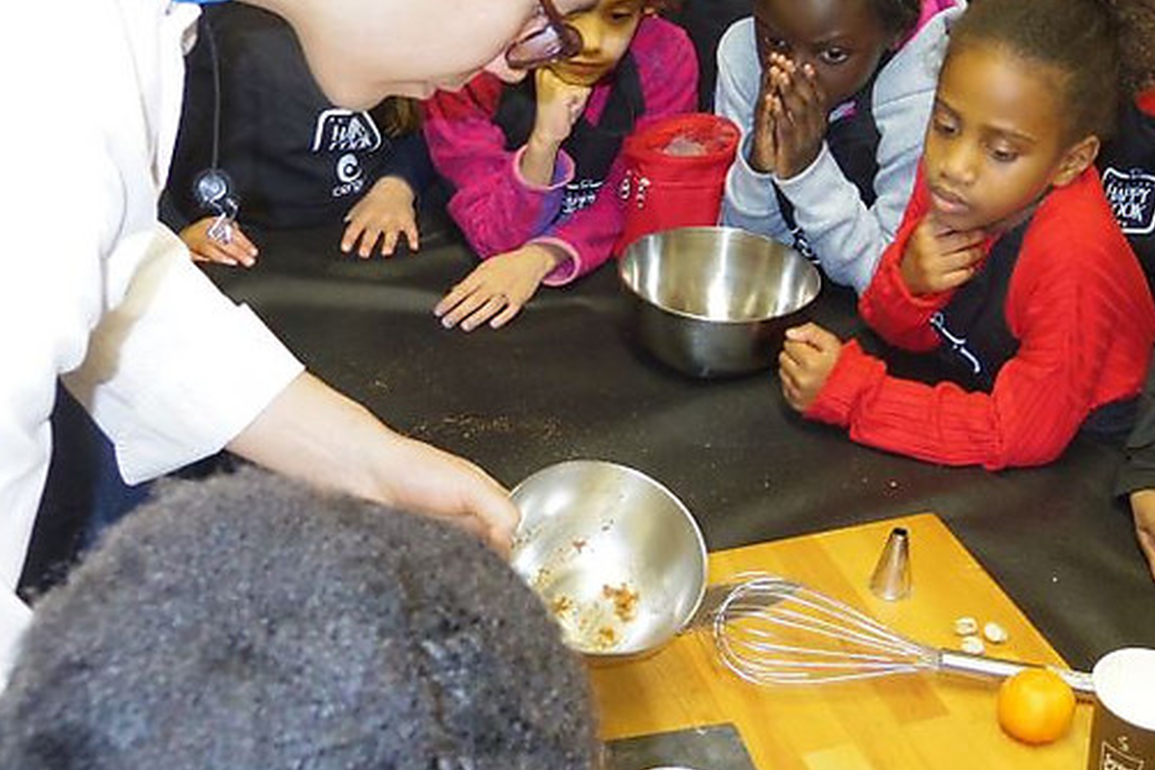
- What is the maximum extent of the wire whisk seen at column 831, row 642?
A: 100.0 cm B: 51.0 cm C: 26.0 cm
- C
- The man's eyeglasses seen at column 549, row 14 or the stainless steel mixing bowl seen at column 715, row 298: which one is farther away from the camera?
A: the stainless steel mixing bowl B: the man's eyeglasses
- A
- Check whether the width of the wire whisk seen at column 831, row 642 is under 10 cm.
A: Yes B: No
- A
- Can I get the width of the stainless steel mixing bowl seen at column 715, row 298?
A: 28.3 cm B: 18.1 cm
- B
